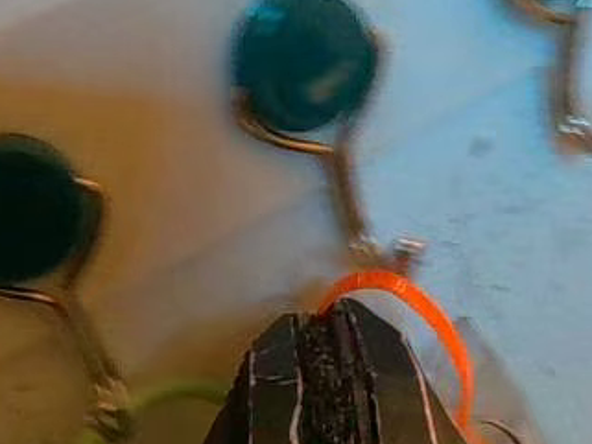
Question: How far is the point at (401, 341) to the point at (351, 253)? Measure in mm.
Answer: 35 mm.

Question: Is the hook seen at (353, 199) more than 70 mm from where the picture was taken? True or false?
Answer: True.

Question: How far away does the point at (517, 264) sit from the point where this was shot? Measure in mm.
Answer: 143 mm.

